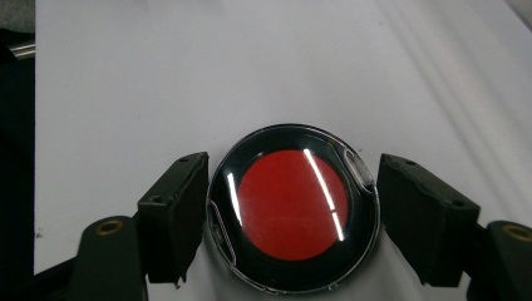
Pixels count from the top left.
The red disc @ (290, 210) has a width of 0.037m.
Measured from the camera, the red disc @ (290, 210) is 0.096m away.
